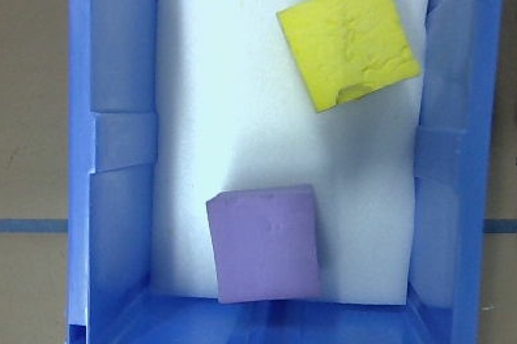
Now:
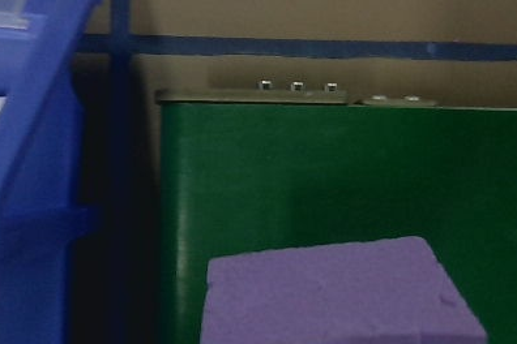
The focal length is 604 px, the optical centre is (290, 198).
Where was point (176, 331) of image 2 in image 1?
out of view
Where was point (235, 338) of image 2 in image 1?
out of view
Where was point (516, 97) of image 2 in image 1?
out of view
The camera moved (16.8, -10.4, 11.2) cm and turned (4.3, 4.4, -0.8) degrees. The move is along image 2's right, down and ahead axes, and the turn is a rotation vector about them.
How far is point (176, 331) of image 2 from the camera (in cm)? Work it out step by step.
Match in image 1: out of view, so can't triangulate
Depth by eye ≈ 24.9 cm
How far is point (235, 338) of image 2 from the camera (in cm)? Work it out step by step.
Match in image 1: out of view, so can't triangulate
Depth by eye ≈ 12.2 cm
